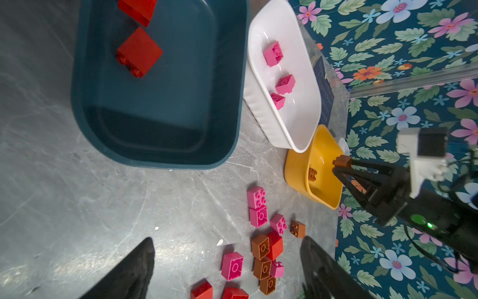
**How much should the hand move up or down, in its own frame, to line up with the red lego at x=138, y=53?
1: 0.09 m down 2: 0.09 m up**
2

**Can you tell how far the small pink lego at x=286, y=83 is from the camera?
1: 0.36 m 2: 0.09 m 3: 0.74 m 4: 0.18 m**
1

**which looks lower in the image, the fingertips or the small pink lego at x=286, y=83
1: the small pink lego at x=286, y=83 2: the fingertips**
2

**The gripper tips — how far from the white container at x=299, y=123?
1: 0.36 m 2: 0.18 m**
1

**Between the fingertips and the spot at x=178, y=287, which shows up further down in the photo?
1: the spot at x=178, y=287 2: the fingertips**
1

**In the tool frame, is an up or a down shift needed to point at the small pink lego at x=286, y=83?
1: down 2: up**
2

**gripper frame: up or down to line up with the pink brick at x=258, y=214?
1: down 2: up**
1

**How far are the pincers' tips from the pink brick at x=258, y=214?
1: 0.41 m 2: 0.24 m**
2

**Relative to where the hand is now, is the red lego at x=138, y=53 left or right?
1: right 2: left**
2

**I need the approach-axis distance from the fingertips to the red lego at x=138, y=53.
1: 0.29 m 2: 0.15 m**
2

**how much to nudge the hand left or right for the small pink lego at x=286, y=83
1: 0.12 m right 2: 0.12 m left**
1

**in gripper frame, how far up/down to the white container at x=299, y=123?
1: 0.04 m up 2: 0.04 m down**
2

